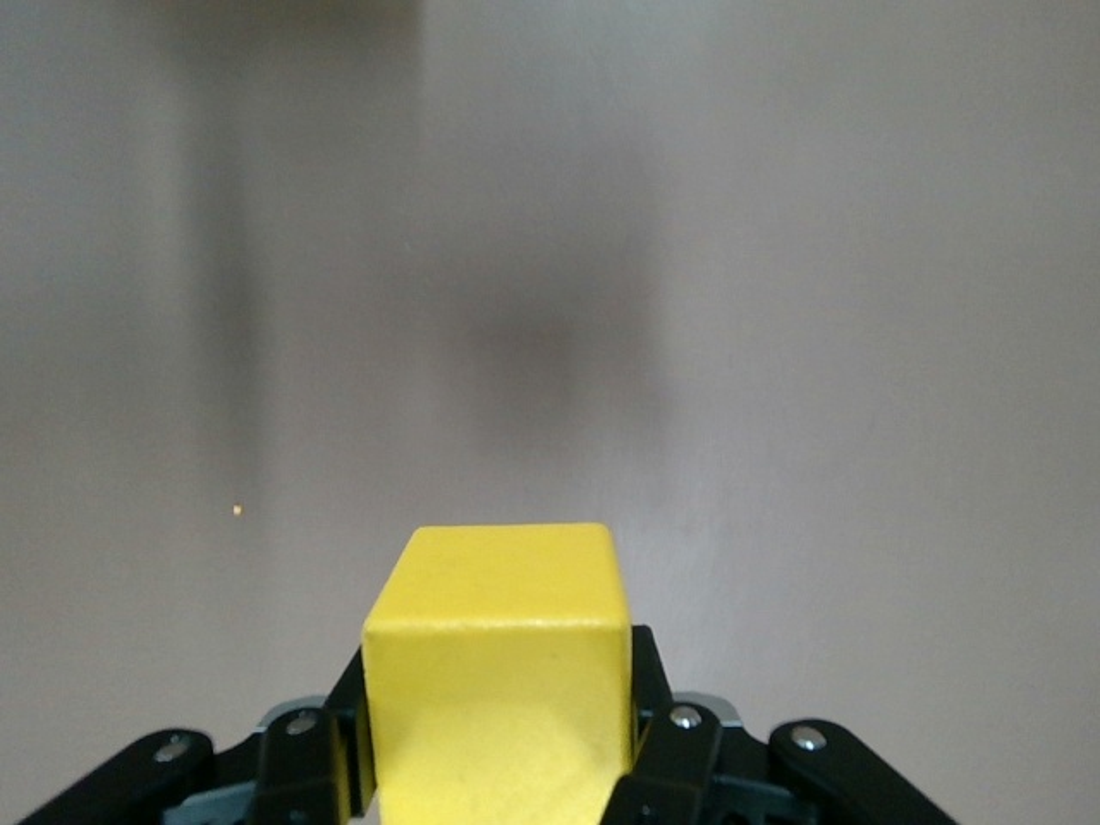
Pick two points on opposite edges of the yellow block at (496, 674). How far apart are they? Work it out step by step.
True span ≈ 5.0 cm
Opposite edges: (366, 674), (628, 674)
Span in pixels = 628 - 366 = 262 px
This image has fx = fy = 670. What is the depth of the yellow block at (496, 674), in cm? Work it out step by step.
Depth = focal length · true span / span in pixels = 670 · 5.0 / 262 = 12.8 cm
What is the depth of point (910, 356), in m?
0.334
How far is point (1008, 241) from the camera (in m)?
0.329
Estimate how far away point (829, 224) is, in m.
0.335
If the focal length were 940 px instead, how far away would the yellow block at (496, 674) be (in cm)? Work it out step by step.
Depth = focal length · true span / span in pixels = 940 · 5.0 / 262 = 17.9 cm
